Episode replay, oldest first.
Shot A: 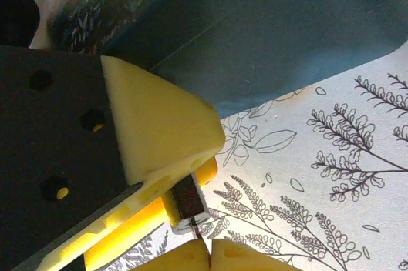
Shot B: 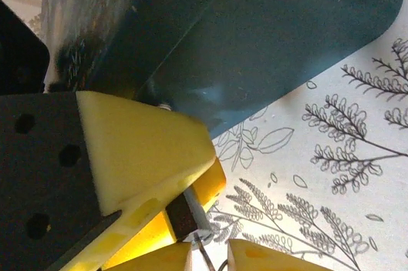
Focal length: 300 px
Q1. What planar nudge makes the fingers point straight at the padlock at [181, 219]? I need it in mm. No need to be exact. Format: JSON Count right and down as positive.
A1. {"right_mm": -8, "down_mm": -11}

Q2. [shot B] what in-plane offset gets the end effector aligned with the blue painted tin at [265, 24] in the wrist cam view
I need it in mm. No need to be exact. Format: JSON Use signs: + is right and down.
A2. {"right_mm": 14, "down_mm": -66}

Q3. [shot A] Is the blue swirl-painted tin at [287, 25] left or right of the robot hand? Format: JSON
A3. {"result": "right"}

